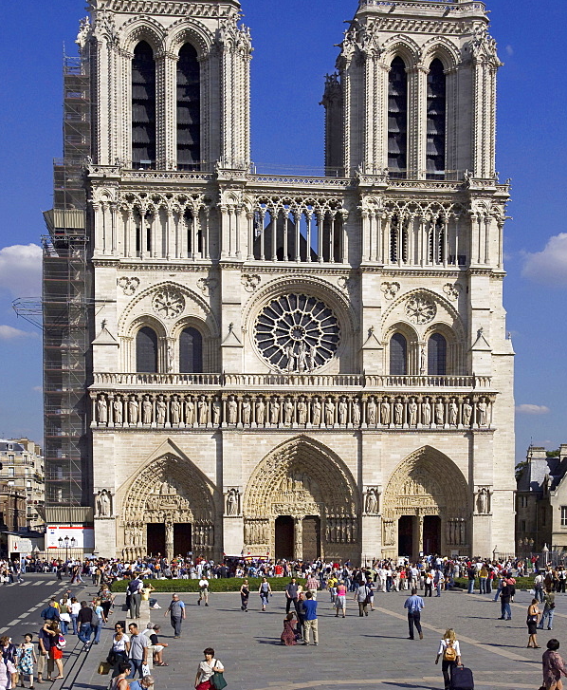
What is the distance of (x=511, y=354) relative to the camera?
58572 millimetres

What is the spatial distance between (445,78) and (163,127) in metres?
16.4

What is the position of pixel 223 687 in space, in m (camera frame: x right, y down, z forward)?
(-1.05, 5.94, 18.41)

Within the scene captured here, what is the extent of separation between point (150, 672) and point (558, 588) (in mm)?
26562

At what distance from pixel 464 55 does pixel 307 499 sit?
26.1 meters

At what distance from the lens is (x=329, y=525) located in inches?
2211

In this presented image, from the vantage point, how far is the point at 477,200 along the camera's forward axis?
57730 mm

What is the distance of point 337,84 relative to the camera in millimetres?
64205

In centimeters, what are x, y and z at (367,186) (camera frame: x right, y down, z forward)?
(451, -851, 5658)

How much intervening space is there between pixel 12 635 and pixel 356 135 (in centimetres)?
3688

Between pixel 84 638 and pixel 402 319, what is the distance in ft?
110

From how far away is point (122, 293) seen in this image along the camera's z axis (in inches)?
2167

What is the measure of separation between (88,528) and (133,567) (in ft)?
29.5

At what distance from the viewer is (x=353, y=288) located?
5730 cm

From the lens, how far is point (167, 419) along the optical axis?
54220mm

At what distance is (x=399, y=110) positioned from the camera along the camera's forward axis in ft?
198

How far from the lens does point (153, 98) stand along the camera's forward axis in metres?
57.6

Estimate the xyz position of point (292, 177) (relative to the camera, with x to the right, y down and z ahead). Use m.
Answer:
(0.49, -9.02, 56.89)
